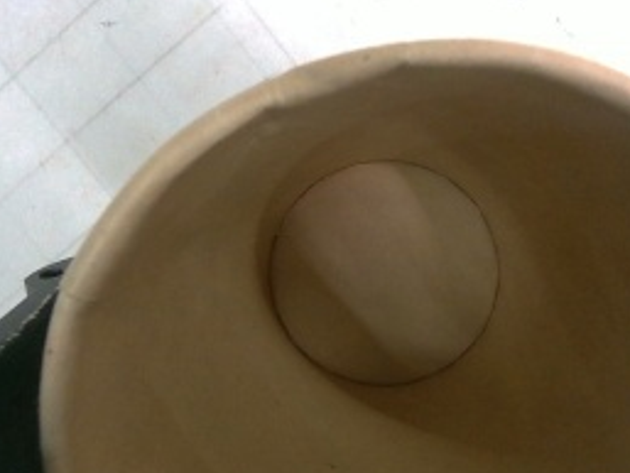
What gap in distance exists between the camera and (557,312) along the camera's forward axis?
0.075 m

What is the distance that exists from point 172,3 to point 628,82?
104mm

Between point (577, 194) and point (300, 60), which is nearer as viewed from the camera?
point (577, 194)

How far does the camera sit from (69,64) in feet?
0.406

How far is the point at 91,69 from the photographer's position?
124 millimetres

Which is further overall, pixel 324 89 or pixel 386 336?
pixel 386 336

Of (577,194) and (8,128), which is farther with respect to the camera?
(8,128)

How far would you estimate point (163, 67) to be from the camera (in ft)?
0.401

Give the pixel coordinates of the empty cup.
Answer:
[415, 322]

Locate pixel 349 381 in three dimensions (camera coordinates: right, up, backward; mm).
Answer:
(8, -31, -115)

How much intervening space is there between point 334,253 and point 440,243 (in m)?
0.024

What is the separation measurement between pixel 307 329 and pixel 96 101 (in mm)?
72

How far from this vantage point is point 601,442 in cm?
7.3

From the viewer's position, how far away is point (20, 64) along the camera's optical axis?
0.125m

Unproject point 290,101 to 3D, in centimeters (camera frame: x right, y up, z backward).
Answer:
(-0.2, 1.1, -4.5)

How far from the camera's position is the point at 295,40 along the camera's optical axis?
0.392ft

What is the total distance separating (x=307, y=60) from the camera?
120 mm

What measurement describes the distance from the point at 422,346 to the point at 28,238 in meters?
0.098
